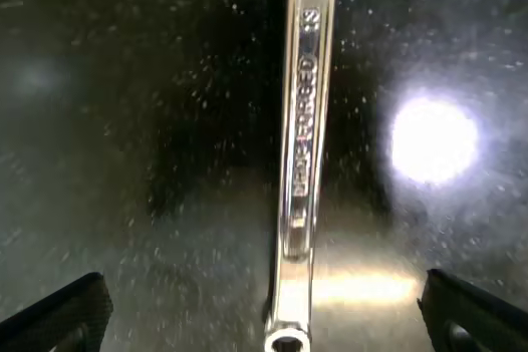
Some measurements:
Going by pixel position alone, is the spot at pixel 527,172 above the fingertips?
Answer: Yes.
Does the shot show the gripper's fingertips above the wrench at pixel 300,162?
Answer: No.
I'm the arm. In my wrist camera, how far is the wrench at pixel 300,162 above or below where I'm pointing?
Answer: Nudge it 0.034 m up.
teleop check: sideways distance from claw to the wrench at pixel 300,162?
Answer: Just about 0.012 m to the right.
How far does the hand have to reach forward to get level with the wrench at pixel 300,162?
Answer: 0.020 m.
